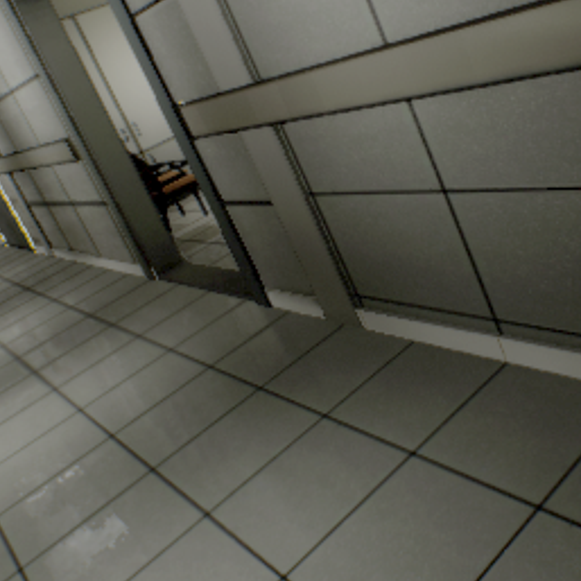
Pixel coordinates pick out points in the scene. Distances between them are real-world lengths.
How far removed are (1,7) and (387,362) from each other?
388 centimetres

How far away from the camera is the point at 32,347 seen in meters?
5.21

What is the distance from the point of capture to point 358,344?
3.08 meters

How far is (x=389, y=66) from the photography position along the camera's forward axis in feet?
6.76

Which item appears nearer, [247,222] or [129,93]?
[247,222]

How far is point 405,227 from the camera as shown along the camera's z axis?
8.33 feet

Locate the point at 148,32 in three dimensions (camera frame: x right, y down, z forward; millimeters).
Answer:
(-659, -1228, 3384)

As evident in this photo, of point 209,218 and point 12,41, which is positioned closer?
point 12,41

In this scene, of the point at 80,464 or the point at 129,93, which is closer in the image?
the point at 80,464

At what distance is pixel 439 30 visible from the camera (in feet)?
5.96

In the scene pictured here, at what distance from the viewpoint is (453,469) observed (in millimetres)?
2126

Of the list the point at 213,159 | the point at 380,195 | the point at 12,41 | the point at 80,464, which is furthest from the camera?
the point at 12,41

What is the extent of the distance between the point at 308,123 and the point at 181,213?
14.9 ft

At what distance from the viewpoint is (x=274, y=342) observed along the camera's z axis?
349 centimetres

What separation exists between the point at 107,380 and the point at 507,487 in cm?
254

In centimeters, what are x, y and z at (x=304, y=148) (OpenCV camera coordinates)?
(6, -57, 281)

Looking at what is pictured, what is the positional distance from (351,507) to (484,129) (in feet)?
3.77

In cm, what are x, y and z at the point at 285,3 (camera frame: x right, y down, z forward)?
(-1, -99, 238)

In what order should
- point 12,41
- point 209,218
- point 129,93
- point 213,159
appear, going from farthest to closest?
point 129,93
point 209,218
point 12,41
point 213,159

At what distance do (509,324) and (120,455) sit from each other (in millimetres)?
1694

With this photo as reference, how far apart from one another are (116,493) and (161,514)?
34 cm

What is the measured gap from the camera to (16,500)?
3255mm

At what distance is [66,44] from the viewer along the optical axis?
4.86 metres
